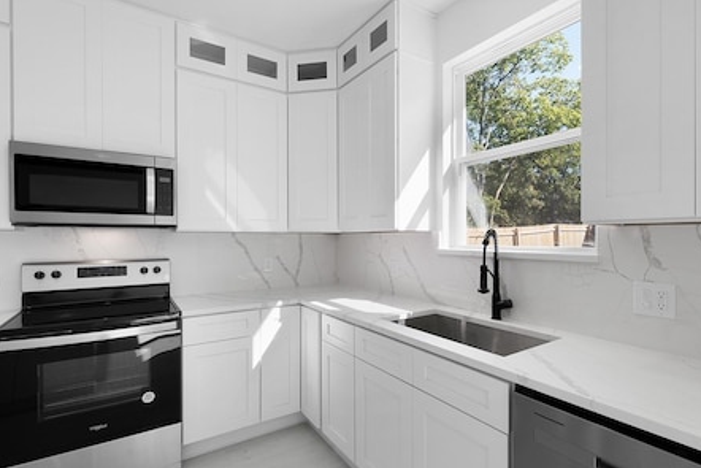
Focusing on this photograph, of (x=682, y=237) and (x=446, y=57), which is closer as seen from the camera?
(x=682, y=237)

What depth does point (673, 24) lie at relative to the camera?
3.62 feet

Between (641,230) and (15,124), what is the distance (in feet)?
9.74

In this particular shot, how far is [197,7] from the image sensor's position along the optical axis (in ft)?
8.02

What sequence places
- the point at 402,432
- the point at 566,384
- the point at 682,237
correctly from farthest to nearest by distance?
the point at 402,432 → the point at 682,237 → the point at 566,384

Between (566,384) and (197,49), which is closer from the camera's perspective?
(566,384)

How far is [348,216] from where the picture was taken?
2.73 metres

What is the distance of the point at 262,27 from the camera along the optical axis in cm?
264

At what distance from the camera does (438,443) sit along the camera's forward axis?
1522 mm

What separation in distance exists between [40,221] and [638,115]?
269 cm

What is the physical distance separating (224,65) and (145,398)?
2.12 metres

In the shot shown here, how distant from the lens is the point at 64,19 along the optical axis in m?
2.23

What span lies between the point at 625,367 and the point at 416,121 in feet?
5.53

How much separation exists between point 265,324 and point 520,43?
2221mm

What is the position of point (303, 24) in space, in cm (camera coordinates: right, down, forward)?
(-29, -134, 260)

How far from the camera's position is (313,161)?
2879 millimetres

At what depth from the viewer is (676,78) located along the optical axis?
1.09 metres

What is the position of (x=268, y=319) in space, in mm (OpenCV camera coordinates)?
(-531, 572, 2591)

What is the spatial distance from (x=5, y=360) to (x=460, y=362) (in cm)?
204

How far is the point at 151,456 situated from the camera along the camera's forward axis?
7.05 ft

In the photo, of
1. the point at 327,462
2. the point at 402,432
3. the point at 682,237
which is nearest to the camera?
the point at 682,237

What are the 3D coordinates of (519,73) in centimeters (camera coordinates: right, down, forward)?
(92, -86, 212)

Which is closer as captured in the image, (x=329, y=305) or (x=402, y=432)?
(x=402, y=432)
